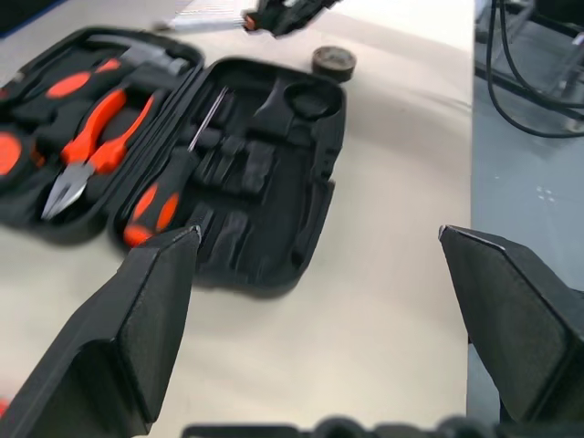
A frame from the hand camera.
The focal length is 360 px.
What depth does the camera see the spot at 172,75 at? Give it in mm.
Looks like 340 mm.
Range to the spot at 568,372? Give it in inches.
I'd say 2.4 in.
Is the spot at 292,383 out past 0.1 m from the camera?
Yes.
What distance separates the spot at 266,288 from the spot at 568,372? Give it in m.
I'd say 0.180 m.
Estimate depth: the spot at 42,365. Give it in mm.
About 55 mm from the camera.
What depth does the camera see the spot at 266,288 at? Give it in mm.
It's 228 mm away.
